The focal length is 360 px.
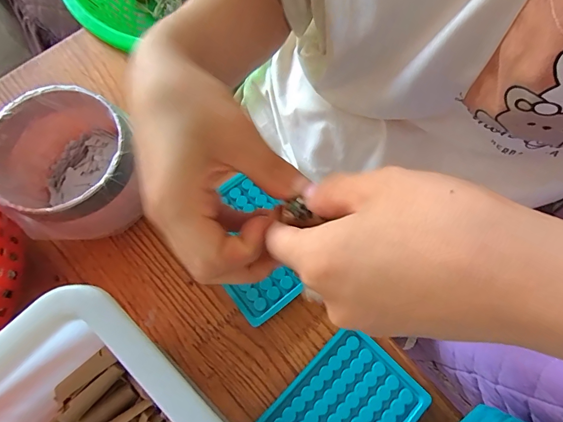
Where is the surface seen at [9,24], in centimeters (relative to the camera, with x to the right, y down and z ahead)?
(-52.6, -36.5, 76.9)

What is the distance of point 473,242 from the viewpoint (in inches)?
3.97

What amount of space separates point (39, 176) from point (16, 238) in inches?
2.46

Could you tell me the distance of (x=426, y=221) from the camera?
0.365 ft

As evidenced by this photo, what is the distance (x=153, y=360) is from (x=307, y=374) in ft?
0.475

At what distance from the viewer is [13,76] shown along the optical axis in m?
0.448

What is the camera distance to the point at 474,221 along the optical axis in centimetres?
10.4

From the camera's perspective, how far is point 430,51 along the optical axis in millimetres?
225

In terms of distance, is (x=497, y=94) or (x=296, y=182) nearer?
(x=296, y=182)

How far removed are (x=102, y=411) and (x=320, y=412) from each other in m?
0.172

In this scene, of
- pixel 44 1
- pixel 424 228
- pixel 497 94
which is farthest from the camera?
pixel 44 1

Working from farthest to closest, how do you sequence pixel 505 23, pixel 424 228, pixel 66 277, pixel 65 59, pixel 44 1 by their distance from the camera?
pixel 44 1
pixel 65 59
pixel 66 277
pixel 505 23
pixel 424 228

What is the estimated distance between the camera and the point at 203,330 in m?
0.344

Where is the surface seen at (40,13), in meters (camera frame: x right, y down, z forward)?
(-0.397, -0.328, 0.651)

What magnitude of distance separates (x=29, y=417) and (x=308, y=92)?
358 mm

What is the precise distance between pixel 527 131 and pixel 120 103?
0.403 metres

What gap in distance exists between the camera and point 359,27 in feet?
0.812

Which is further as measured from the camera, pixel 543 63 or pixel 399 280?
pixel 543 63

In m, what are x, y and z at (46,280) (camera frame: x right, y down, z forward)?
(-0.220, 0.066, 0.365)

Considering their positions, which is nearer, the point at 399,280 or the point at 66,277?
the point at 399,280

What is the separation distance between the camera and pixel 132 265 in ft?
1.225

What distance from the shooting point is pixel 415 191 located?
0.400 feet

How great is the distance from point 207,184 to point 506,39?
0.178 m
